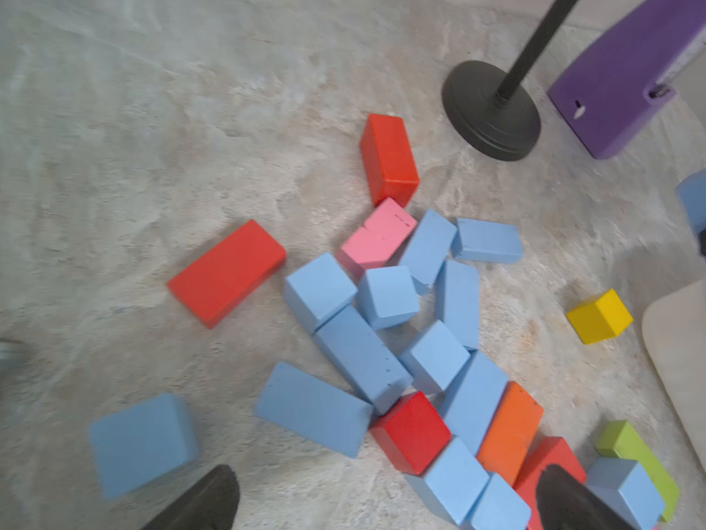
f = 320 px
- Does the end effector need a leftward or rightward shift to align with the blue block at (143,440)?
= left
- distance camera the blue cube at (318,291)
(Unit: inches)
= 6.8
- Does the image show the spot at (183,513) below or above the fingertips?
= below
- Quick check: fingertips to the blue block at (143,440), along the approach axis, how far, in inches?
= 1.1
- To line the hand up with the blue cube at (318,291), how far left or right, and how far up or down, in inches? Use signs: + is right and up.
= (-1.5, 0.5)
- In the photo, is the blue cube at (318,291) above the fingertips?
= yes
